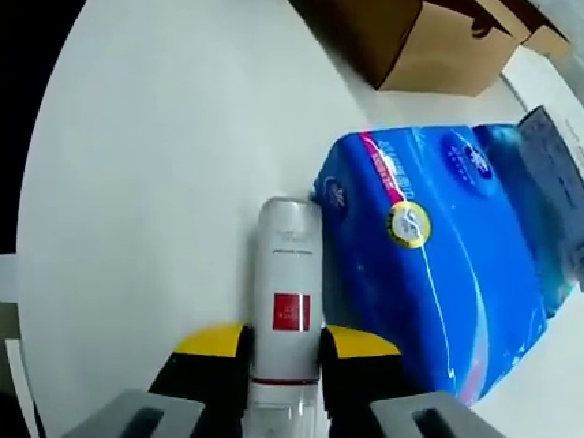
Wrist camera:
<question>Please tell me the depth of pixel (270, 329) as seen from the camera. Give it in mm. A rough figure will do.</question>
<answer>108 mm or so.</answer>
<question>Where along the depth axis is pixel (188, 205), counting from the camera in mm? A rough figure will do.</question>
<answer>I'd say 154 mm.</answer>
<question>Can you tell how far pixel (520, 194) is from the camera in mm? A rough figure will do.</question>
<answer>Somewhere near 140 mm.</answer>
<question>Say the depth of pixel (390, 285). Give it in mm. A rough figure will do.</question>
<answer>109 mm, roughly.</answer>
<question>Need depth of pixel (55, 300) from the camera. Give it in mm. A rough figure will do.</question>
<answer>Roughly 115 mm.</answer>
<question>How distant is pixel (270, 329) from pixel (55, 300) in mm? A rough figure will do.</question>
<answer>My estimate is 122 mm.</answer>
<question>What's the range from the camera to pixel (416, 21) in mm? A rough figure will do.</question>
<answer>Looks like 154 mm.</answer>
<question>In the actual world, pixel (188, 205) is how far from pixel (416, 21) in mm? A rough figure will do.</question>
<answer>The distance is about 198 mm.</answer>
